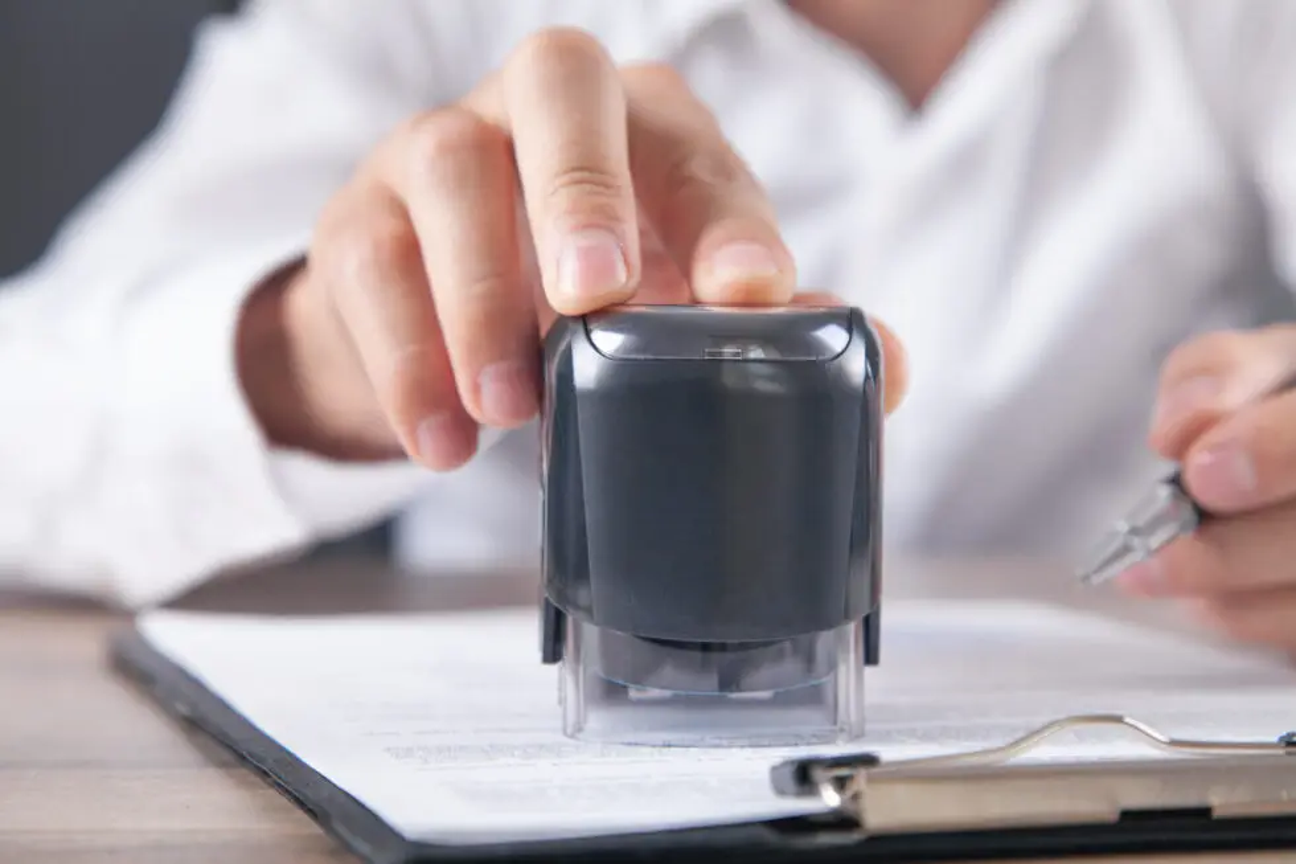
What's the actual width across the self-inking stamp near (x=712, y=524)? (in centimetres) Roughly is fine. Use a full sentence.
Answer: Measured across, the self-inking stamp near (x=712, y=524) comes to 6 cm.
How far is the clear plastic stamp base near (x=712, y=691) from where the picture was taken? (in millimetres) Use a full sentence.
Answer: Along the camera's viewing axis, the clear plastic stamp base near (x=712, y=691) is 409 mm out.
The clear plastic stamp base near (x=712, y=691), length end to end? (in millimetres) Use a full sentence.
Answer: In the real world, the longest dimension of the clear plastic stamp base near (x=712, y=691) is about 56 mm.
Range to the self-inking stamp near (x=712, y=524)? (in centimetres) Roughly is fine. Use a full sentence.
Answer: In this image, the depth of the self-inking stamp near (x=712, y=524) is roughly 40 cm.
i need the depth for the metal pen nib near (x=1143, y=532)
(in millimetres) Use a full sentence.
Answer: The estimated depth of the metal pen nib near (x=1143, y=532) from the camera is 514 mm.
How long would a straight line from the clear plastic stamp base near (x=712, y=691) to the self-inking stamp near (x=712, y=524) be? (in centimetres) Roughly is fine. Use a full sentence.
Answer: The 3D distance between the clear plastic stamp base near (x=712, y=691) and the self-inking stamp near (x=712, y=524) comes to 3 cm.
